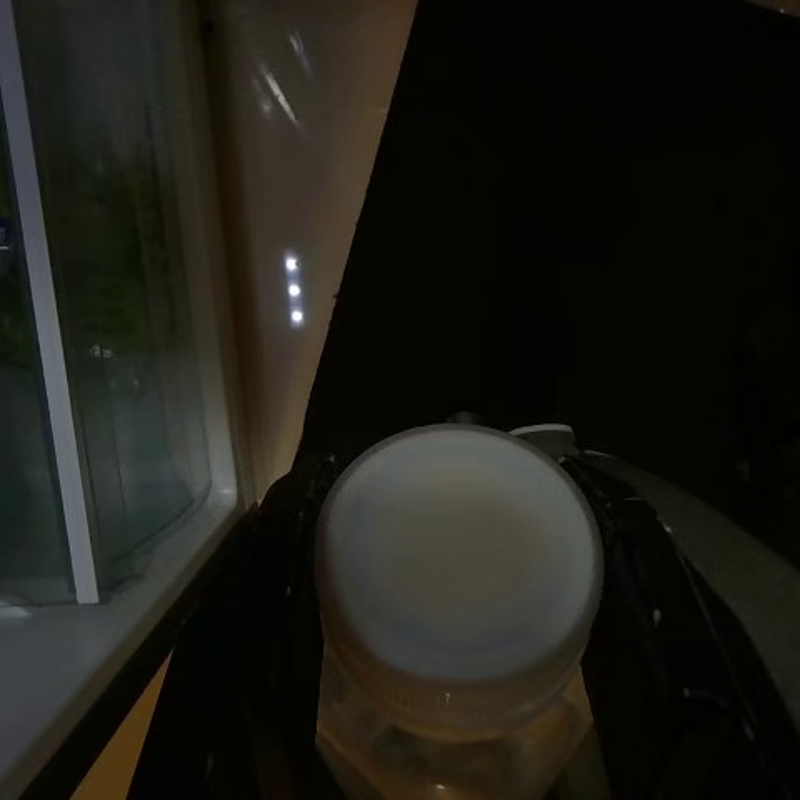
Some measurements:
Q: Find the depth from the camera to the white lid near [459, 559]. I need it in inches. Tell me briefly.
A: Depth: 3.2 inches.
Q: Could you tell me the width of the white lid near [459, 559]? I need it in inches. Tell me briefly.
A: Something like 1.3 inches.
